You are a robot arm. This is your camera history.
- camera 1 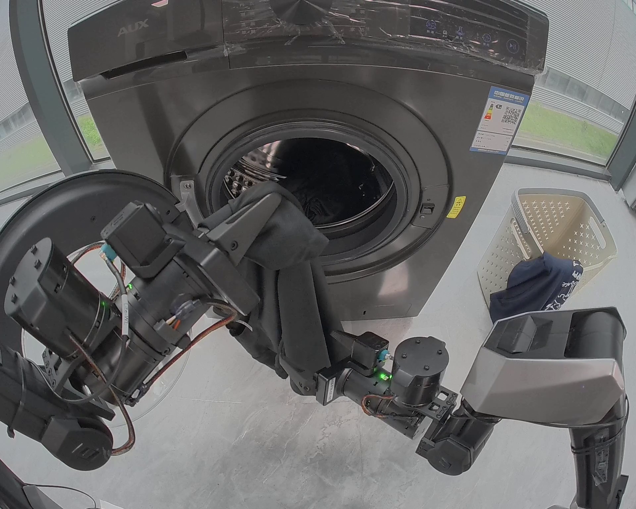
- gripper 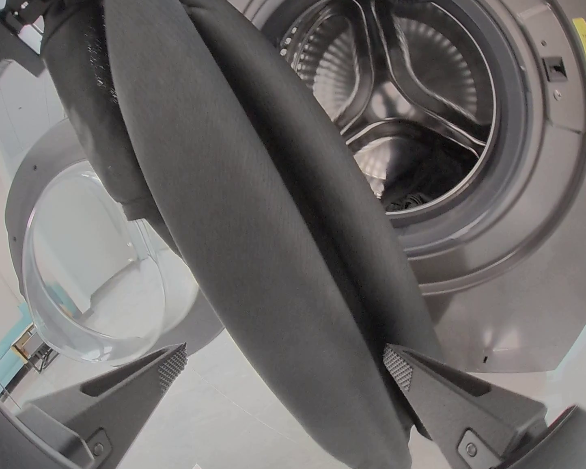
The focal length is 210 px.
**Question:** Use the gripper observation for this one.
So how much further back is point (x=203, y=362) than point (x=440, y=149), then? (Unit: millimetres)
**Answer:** Roughly 201 mm.

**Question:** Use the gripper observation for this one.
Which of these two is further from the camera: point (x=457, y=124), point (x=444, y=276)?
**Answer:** Point (x=457, y=124) is deeper.

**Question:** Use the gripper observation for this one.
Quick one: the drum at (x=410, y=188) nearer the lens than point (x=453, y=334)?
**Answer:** no

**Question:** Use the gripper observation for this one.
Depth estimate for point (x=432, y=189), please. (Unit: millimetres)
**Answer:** Approximately 378 mm.

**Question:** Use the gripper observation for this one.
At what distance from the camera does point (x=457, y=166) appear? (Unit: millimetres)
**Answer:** It's about 367 mm away.

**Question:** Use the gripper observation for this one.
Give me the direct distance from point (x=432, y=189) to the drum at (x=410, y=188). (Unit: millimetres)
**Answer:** They're about 52 mm apart.

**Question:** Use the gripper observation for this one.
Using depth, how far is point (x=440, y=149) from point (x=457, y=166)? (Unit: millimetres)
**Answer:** Roughly 52 mm in a straight line.

